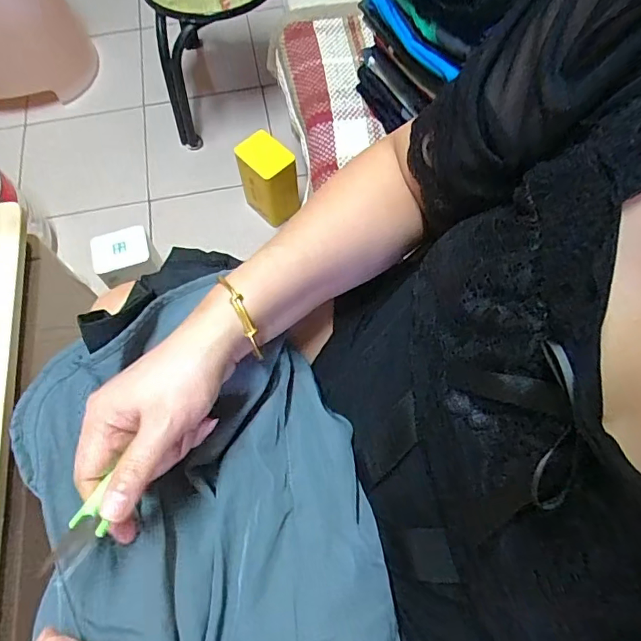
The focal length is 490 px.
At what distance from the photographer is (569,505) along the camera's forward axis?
214 mm

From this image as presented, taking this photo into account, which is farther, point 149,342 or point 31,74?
point 31,74

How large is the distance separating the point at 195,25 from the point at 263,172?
0.345m

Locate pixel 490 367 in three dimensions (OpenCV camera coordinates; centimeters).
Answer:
(8.4, 2.2, 25.1)

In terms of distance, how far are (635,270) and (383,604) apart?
0.247 m

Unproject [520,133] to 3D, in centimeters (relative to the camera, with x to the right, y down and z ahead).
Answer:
(10.9, -10.4, 26.8)

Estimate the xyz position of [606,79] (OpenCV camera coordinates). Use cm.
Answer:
(12.8, -10.9, 22.1)

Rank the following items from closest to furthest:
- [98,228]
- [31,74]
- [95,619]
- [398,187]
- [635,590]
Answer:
[635,590]
[95,619]
[398,187]
[98,228]
[31,74]

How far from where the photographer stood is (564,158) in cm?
23.8

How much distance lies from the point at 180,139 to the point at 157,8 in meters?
0.286

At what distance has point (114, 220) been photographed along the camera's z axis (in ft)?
3.525

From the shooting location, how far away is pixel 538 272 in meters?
0.245

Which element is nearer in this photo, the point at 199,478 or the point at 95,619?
the point at 95,619

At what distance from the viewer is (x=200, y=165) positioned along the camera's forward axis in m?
1.177

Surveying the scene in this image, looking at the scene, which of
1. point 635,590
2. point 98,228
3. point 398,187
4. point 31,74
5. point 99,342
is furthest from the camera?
point 31,74

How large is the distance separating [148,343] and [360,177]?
0.213 m

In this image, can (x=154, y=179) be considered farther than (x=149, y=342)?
Yes

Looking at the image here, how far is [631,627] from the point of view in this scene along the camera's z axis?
20.1 cm

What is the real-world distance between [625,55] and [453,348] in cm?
15.4

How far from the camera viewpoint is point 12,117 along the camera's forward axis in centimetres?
119.1

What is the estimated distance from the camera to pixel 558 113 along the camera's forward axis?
245 millimetres

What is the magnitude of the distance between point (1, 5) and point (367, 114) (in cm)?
101.4

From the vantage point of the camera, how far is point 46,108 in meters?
1.200
